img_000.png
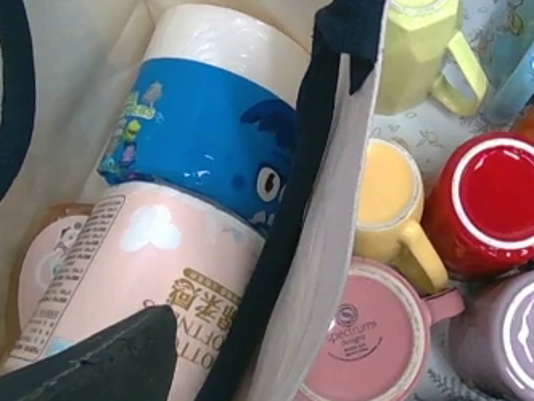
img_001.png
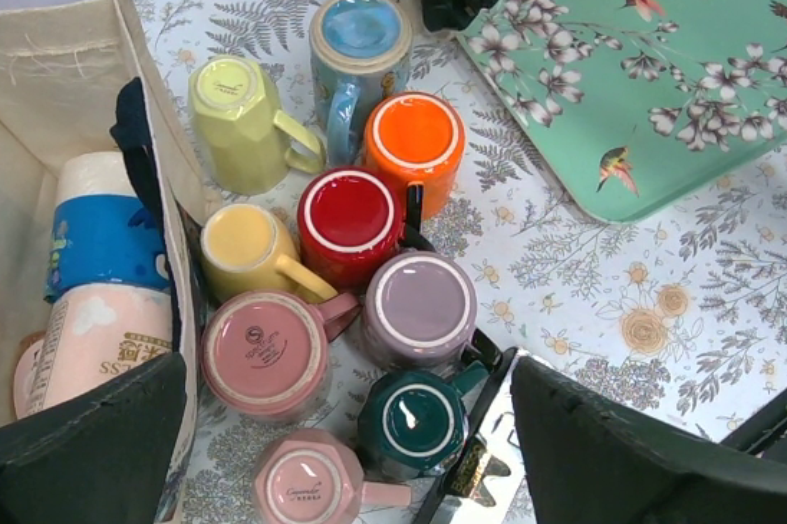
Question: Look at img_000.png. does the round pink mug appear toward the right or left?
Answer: right

